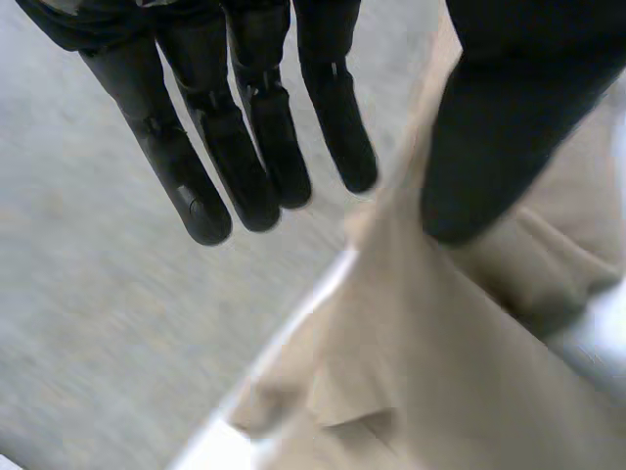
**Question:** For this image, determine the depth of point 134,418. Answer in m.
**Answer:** 0.609 meters from the camera.

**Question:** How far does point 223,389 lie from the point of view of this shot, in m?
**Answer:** Maybe 0.639 meters.

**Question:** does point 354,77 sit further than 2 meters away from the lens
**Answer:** no

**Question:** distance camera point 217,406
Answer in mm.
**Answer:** 636 millimeters or so.

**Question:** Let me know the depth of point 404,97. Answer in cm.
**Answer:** Approximately 72.7 centimeters.

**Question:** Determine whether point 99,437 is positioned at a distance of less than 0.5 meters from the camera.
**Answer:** no

